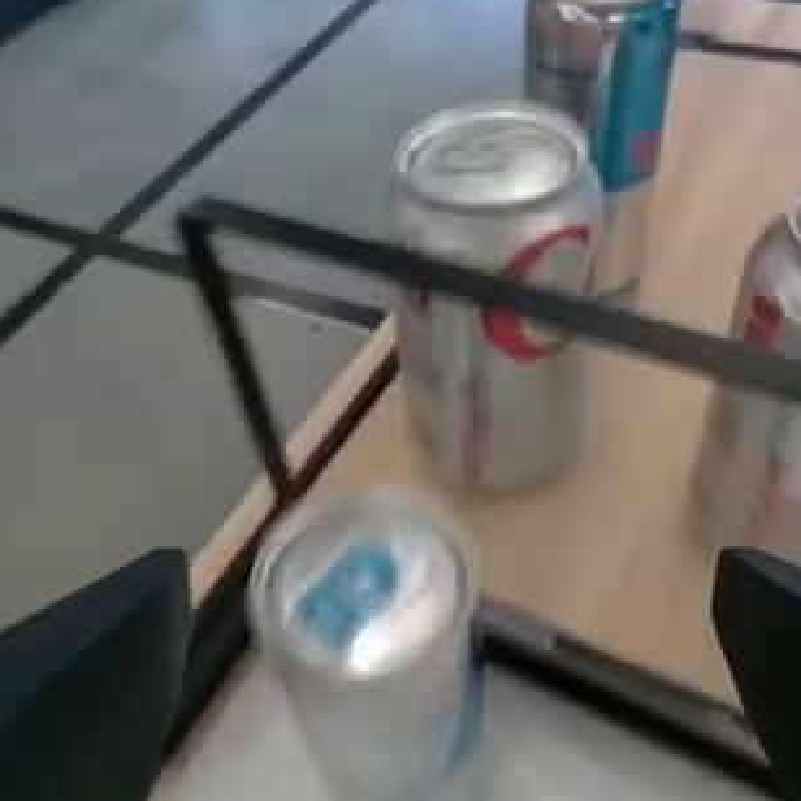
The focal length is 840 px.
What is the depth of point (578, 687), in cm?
30.8
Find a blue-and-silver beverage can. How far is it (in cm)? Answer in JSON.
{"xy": [604, 6], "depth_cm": 27.2}
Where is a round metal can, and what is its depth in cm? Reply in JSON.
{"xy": [365, 570], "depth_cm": 19.4}
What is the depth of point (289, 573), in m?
0.20
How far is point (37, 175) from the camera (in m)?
2.19
